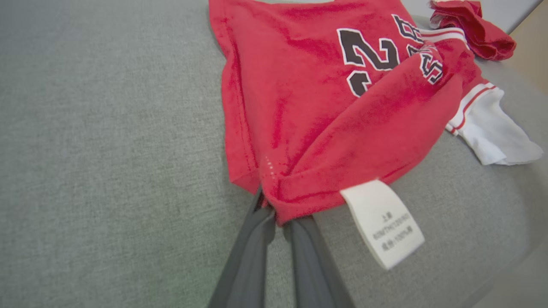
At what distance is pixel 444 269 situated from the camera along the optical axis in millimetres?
141

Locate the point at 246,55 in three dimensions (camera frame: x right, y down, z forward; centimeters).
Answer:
(-2.2, -7.9, 17.9)

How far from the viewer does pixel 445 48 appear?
242 millimetres

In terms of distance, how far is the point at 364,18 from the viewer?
0.225m

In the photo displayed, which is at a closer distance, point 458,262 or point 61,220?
point 61,220

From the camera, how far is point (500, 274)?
14.8cm

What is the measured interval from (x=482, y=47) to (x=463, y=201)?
1.120ft

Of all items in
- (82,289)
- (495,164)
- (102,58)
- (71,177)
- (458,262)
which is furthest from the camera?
(495,164)

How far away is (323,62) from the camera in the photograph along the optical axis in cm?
20.3

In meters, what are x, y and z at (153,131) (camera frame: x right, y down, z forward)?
(-0.078, -0.011, 0.138)

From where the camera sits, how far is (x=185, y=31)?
0.677 ft

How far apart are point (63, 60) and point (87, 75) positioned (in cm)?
3.1

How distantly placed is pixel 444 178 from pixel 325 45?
0.524 ft

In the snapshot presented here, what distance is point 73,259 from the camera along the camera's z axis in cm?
9.6

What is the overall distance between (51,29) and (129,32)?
6.7 centimetres

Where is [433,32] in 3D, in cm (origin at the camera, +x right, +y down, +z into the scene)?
(20.5, -14.8, 26.0)

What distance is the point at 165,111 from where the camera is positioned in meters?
0.148

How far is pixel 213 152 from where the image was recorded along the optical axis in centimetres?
13.8

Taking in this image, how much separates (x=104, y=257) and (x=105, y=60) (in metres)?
0.154

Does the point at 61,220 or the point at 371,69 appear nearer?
the point at 61,220

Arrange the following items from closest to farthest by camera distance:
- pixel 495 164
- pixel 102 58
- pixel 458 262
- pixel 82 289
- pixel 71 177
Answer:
1. pixel 82 289
2. pixel 71 177
3. pixel 458 262
4. pixel 102 58
5. pixel 495 164

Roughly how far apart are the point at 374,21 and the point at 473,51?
269 mm

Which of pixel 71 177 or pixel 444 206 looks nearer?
pixel 71 177
